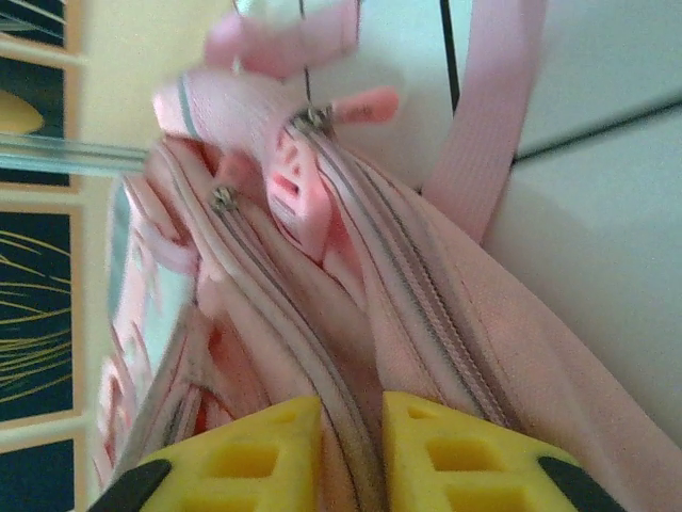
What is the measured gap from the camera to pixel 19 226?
63.1 cm

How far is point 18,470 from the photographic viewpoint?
1.945 ft

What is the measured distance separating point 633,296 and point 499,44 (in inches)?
3.27

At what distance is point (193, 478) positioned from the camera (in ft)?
0.197

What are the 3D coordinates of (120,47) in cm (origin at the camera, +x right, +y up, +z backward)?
(-22.7, 22.0, -43.0)

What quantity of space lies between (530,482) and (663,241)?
68 mm

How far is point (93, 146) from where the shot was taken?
2.188ft

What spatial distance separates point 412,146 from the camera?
156mm

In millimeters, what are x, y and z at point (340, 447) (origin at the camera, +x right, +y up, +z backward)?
(0, -39, -88)

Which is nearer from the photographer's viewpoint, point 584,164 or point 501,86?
point 584,164

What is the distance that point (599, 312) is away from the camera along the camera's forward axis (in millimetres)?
103

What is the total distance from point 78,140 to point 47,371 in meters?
0.355

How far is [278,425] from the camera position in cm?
7.6

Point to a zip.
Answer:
(301, 341)

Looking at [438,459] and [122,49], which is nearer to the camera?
[438,459]

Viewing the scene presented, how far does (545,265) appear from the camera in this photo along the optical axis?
115mm

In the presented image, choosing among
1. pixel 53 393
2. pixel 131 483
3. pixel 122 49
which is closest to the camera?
pixel 131 483

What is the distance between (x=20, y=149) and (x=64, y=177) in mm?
67
